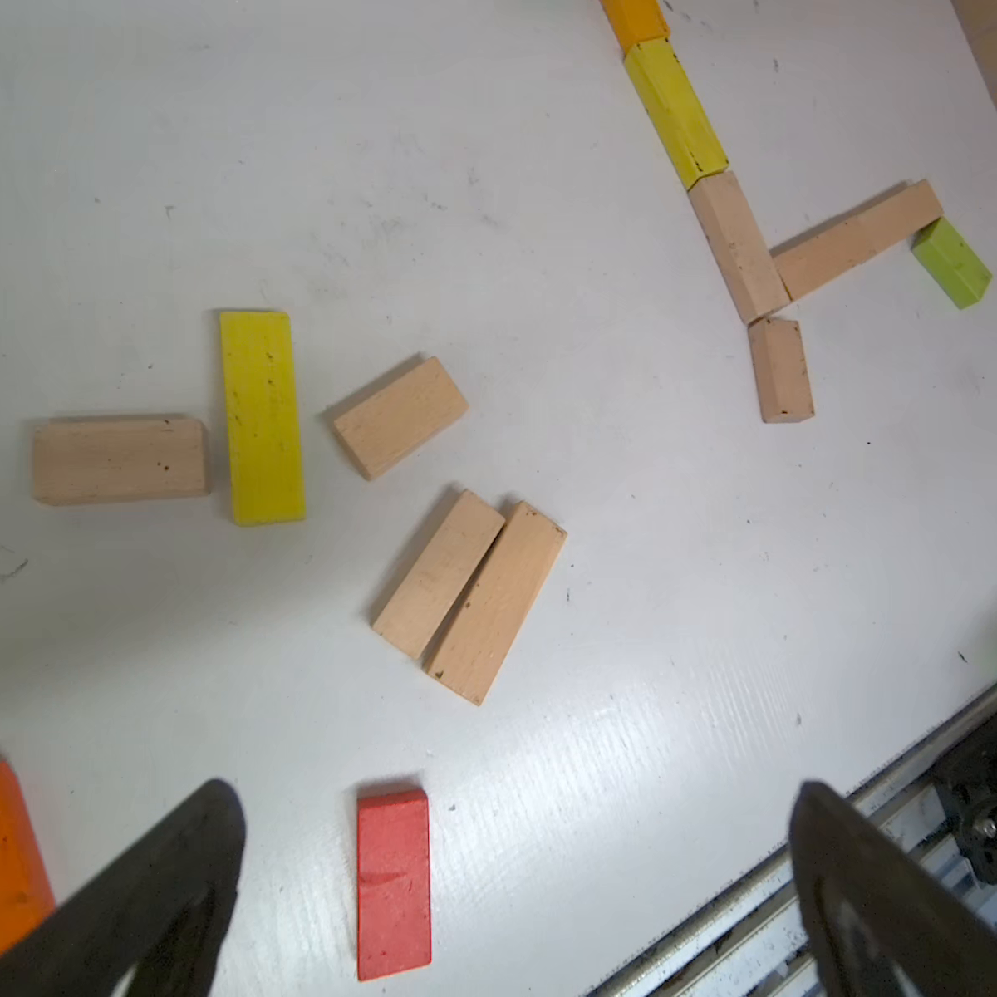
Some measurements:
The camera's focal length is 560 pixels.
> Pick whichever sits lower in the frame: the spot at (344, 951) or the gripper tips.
the spot at (344, 951)
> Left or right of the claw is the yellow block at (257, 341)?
left
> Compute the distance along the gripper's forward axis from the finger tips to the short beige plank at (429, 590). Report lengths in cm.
about 14.3 cm
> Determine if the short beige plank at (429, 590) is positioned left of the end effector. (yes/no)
yes
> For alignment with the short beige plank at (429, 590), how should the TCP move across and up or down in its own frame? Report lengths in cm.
3.9 cm to the left / 6.1 cm down
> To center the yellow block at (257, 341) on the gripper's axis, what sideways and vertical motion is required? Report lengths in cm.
11.4 cm to the left / 3.5 cm up
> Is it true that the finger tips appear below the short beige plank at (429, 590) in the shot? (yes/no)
yes
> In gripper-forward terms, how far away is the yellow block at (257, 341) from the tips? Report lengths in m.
about 0.185 m
